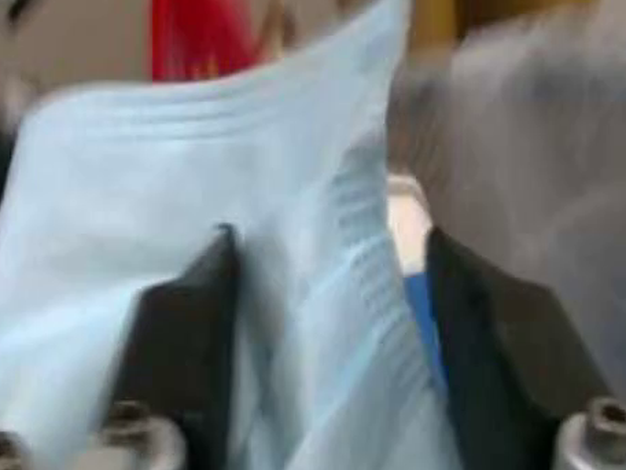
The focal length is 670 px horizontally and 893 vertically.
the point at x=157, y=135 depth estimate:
5 inches.
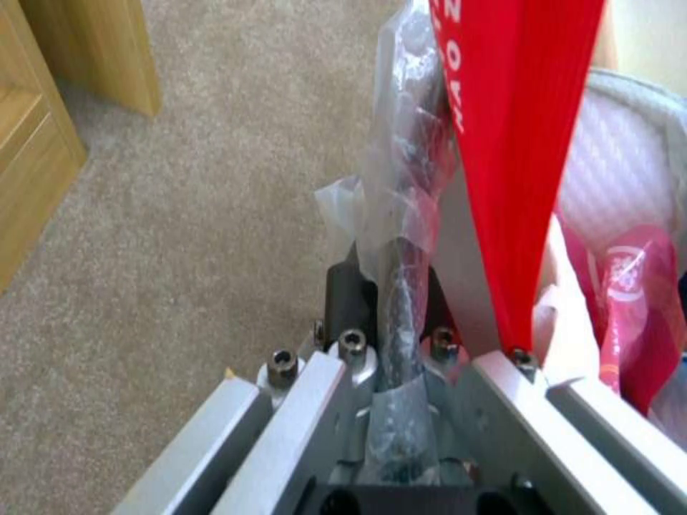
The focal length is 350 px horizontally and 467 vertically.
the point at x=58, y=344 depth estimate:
14 inches.
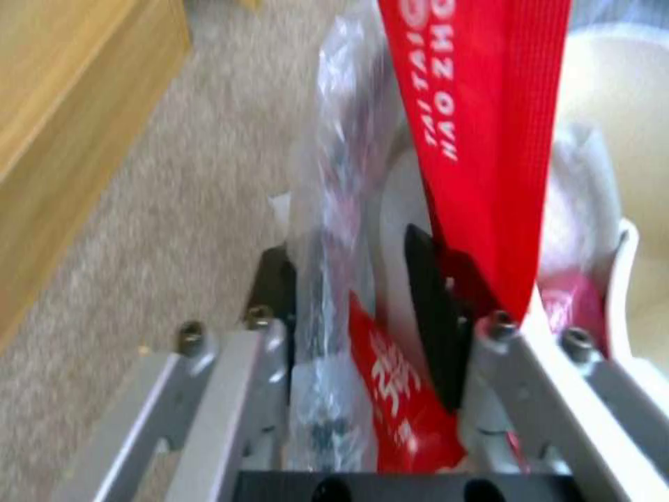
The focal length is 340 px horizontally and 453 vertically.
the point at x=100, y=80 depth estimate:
12 inches.
